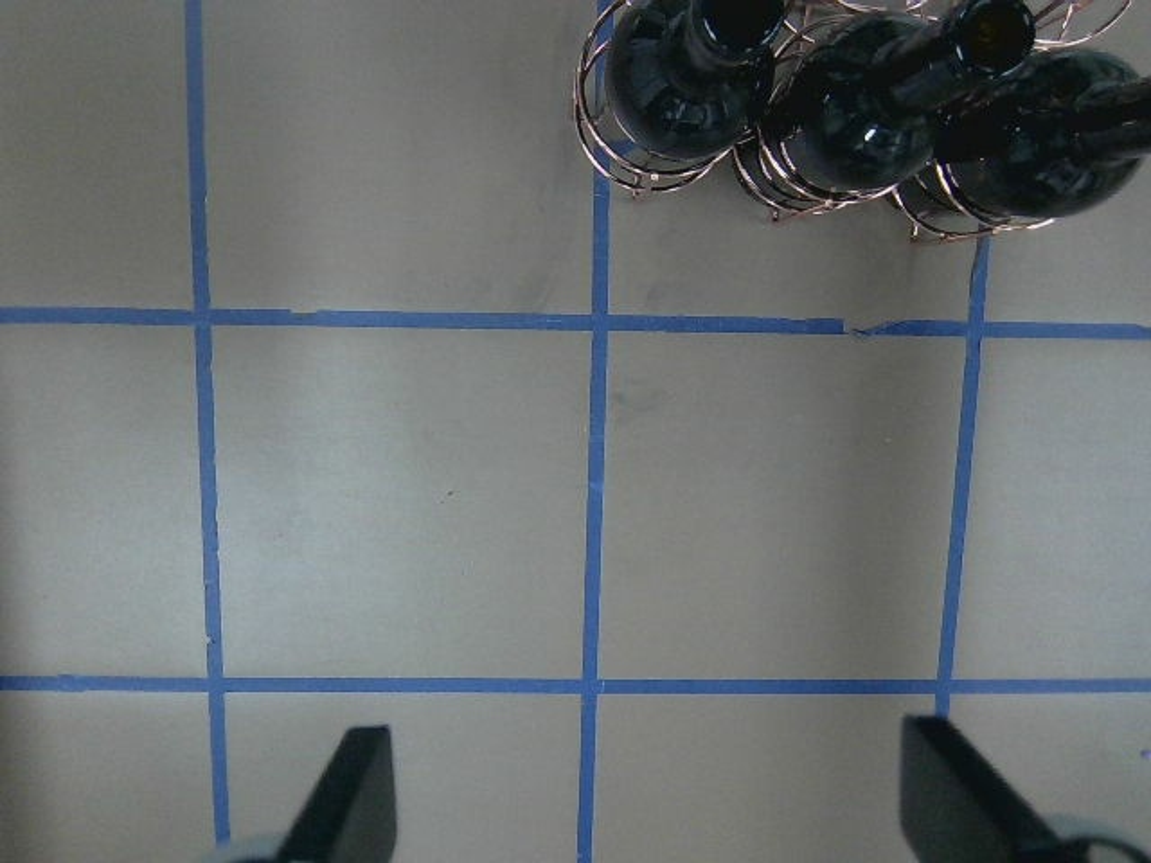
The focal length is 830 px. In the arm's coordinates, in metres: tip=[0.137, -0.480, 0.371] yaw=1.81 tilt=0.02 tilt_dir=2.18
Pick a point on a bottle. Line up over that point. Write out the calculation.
Bottle: at (689, 72)
Where the gripper would land: (588, 473)
Offset right in the image ≈ 0.036 m
Offset up in the image ≈ 0.183 m
Image right, in the arm's axes = (cos(yaw), sin(yaw)) = (cos(1.81), sin(1.81)) = (-0.237, 0.972)
Image up, in the arm's axes = (-sin(yaw), cos(yaw)) = (-0.972, -0.237)
Move = offset right × image right + offset up × image up = 0.036 × (-0.237, 0.972) + 0.183 × (-0.972, -0.237) = (-0.186, -0.008) m
New position = tip + move = (0.137, -0.480) + (-0.186, -0.008) = (-0.049, -0.488) m
Distance to move = √((-0.186)² + (-0.008)²) = 0.186 m
Lined up before the move (within 0.02 m)? 0.186 ≥ 0.02, so no
